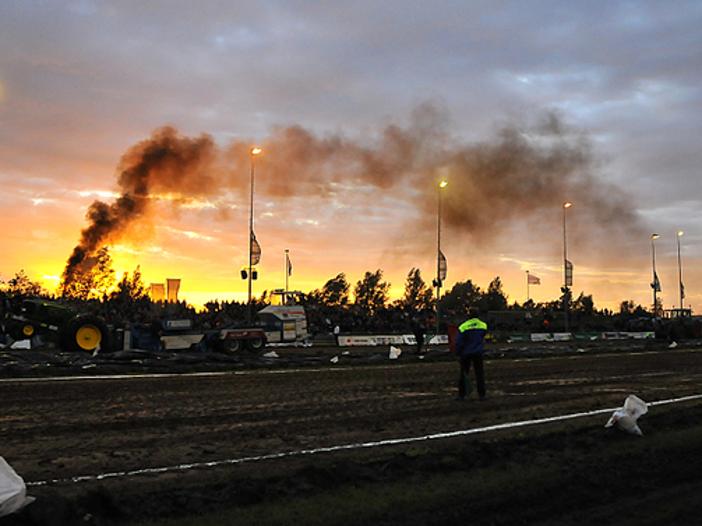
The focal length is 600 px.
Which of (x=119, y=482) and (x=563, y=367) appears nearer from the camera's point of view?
(x=119, y=482)

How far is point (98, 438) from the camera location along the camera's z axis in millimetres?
7256

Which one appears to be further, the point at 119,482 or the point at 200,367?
the point at 200,367

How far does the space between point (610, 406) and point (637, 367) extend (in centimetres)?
1016

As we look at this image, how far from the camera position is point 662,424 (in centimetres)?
821

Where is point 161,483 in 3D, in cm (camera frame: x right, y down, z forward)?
(-167, 194, 533)

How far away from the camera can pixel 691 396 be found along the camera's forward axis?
1139cm

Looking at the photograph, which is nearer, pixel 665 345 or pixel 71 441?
pixel 71 441

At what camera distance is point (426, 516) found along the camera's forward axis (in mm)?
4499

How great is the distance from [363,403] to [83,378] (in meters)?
7.59

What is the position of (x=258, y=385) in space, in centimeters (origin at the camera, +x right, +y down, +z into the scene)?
(-198, 264, 1295)

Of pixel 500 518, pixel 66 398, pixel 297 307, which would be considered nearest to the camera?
pixel 500 518

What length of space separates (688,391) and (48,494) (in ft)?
39.6

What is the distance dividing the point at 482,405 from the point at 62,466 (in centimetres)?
668

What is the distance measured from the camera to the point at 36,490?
16.7ft

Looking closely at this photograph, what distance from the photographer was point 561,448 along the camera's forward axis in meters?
6.75

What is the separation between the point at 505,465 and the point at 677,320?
5170 cm

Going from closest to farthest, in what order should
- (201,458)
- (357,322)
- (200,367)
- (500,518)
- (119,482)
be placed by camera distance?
(500,518) → (119,482) → (201,458) → (200,367) → (357,322)

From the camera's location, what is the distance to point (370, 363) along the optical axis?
20.0 m

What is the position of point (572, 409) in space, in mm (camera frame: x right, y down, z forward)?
(3661, 2418, 9893)

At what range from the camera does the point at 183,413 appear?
30.1 feet

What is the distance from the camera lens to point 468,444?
682 cm

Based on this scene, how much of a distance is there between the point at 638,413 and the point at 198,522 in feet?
19.0
